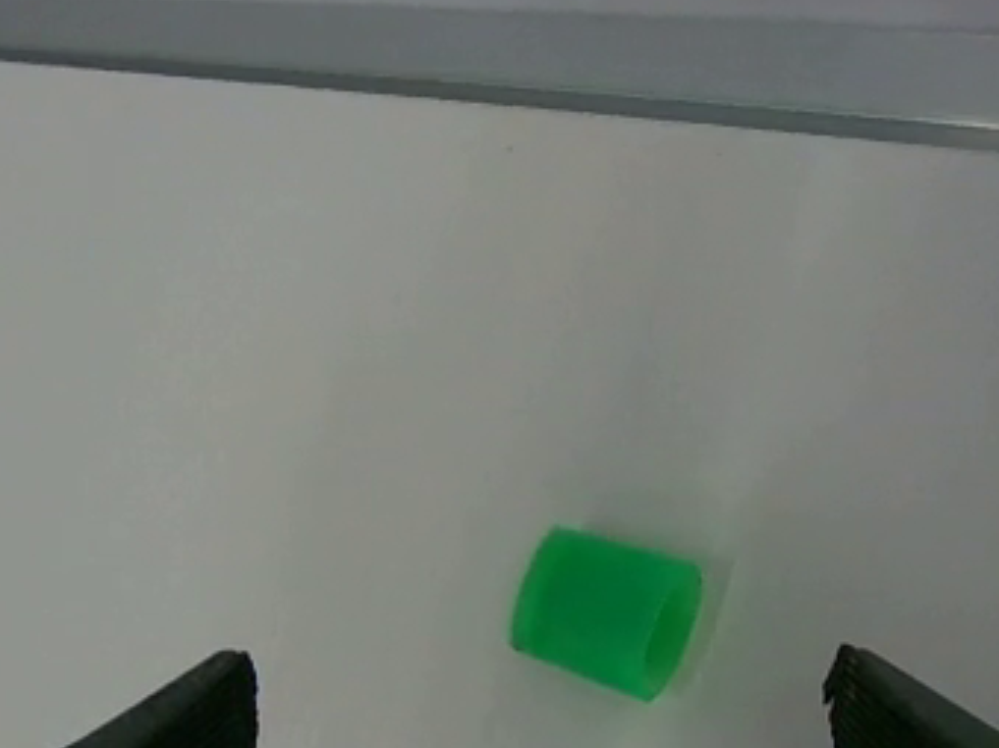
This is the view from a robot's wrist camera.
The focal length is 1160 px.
Measured from the fingertips, the green cap at pixel (602, 608) is 63 millimetres away.
